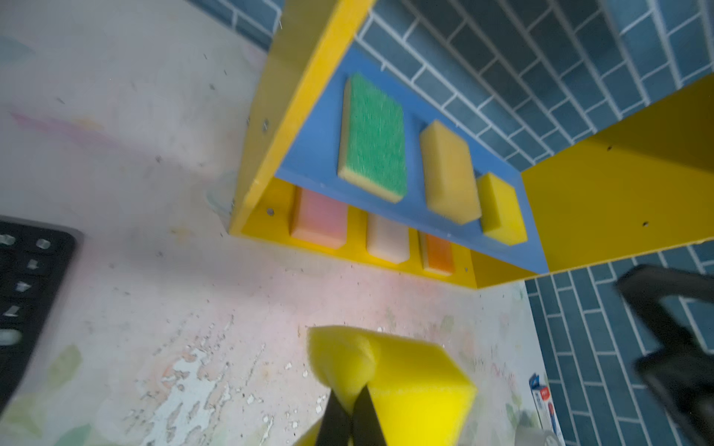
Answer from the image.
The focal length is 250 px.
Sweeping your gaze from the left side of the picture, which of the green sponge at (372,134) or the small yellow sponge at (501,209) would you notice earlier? the green sponge
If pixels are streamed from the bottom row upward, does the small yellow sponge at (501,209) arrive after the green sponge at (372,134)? no
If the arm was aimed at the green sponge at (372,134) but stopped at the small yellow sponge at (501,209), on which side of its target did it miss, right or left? right
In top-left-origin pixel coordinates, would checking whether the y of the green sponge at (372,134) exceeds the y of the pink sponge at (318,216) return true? no
